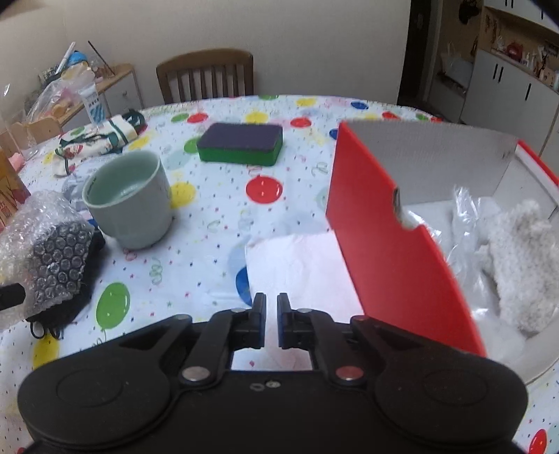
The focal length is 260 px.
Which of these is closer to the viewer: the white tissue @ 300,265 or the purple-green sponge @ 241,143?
the white tissue
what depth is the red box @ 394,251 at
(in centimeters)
approximately 13.5 cm
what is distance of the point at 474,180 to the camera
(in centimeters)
approximately 24.8 cm
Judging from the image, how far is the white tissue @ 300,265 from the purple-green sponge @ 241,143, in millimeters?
approximately 174 mm
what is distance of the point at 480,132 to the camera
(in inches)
approximately 7.8 in
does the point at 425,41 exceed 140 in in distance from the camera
no
